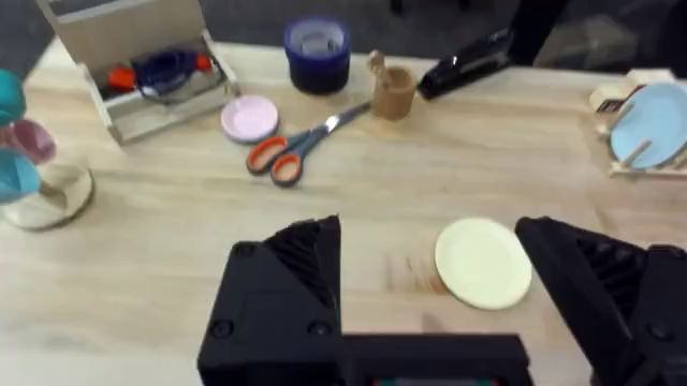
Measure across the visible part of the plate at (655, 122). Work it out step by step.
Real size ≈ 11.1 cm
Opposite edges: (648, 86), (648, 166)
Size in pixels = 166 − 86 = 80 px
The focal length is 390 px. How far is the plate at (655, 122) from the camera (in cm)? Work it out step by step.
Depth = focal length × real size ÷ size in pixels = 390 × 11.1 ÷ 80 = 54.1 cm
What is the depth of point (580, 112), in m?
0.613
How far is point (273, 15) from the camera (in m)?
2.139
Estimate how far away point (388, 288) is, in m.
0.454
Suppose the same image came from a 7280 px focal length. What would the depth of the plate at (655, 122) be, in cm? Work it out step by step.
Depth = focal length × real size ÷ size in pixels = 7280 × 11.1 ÷ 80 = 1010.1 cm
